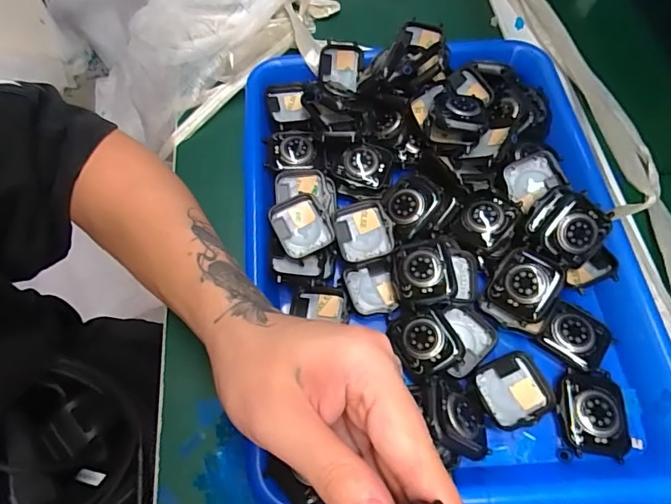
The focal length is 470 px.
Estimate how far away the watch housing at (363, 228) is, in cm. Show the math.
Edge pixels: (363, 201), (363, 263)
Physical size ≈ 4.3 cm
Size in the image = 263 - 201 = 62 px
Distance = focal length * physical size / size in the image = 470 * 4.3 / 62 = 32.6 cm
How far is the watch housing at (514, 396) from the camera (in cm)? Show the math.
Edge pixels: (497, 358), (531, 425)
Physical size ≈ 4.5 cm
Size in the image = sqrt((531 - 497)^2 + (425 - 358)^2) = 75 px
Distance = focal length * physical size / size in the image = 470 * 4.5 / 75 = 28.2 cm
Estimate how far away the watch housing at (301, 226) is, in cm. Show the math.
Edge pixels: (289, 200), (315, 253)
Physical size ≈ 4.1 cm
Size in the image = sqrt((315 - 289)^2 + (253 - 200)^2) = 59 px
Distance = focal length * physical size / size in the image = 470 * 4.1 / 59 = 32.7 cm
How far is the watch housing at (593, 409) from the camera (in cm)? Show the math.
Edge pixels: (593, 372), (593, 455)
Physical size ≈ 4.9 cm
Size in the image = 455 - 372 = 83 px
Distance = focal length * physical size / size in the image = 470 * 4.9 / 83 = 27.7 cm
